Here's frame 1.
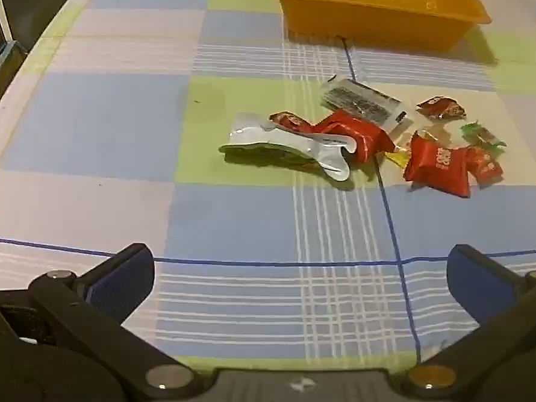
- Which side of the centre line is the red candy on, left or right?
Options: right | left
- right
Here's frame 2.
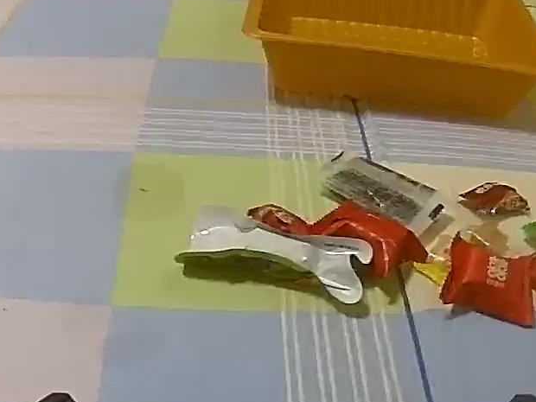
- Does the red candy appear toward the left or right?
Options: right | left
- right
